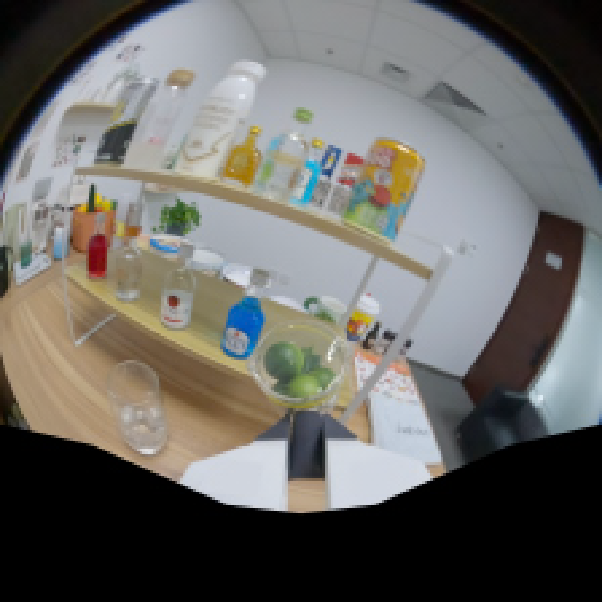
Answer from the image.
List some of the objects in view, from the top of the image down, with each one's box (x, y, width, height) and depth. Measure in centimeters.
- clear glass bottle: [253, 108, 59, 94], 17.2 cm
- small amber bottle: [223, 126, 38, 62], 27.5 cm
- clear glass bottle: [290, 137, 35, 70], 26.9 cm
- yellow drink can: [344, 137, 81, 105], 17.2 cm
- green potted plant: [153, 199, 49, 37], 127.0 cm
- clear glass bottle: [116, 239, 26, 62], 22.5 cm
- clear glass bottle: [161, 242, 35, 89], 22.6 cm
- blue liquid bottle: [220, 269, 49, 91], 23.1 cm
- clear drinking glass: [108, 360, 59, 94], 22.7 cm

